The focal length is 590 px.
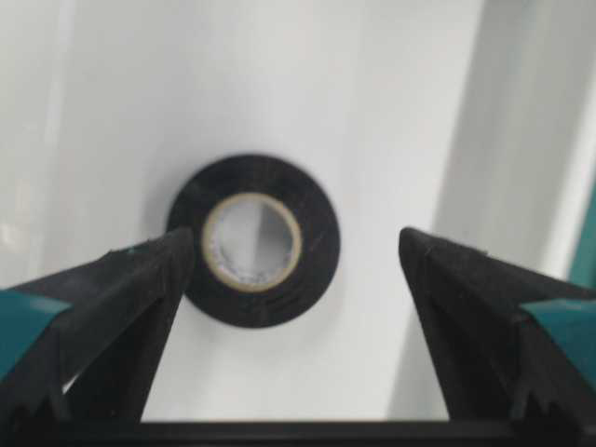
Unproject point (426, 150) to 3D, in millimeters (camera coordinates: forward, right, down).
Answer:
(235, 54, -27)

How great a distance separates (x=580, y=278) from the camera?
0.24 m

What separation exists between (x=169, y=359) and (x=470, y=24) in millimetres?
183

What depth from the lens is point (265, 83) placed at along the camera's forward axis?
0.24 m

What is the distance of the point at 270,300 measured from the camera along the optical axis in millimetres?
225

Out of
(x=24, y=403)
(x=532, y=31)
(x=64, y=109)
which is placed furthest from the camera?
(x=64, y=109)

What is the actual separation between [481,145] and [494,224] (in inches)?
1.25

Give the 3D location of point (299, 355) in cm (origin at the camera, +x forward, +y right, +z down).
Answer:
(24.9, 0.4, 5.7)

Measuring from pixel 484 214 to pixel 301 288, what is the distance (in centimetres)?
7.8

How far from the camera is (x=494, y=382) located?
0.13 meters

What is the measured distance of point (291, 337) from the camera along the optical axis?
24.8 centimetres

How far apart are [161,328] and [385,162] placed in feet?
0.41

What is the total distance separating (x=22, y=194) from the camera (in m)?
0.24

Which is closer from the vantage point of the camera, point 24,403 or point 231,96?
point 24,403

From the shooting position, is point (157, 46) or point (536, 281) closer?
point (536, 281)

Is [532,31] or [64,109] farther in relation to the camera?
[64,109]

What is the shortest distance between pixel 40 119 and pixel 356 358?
0.532ft

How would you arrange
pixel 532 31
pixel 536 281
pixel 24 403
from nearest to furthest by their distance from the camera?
pixel 24 403
pixel 536 281
pixel 532 31

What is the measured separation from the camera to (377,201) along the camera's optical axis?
23.9 cm

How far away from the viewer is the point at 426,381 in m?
0.25

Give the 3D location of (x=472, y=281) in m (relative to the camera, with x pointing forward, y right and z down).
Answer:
(0.115, 0.035, 0.012)

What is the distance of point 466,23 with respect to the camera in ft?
0.75

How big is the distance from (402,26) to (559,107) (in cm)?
6.6
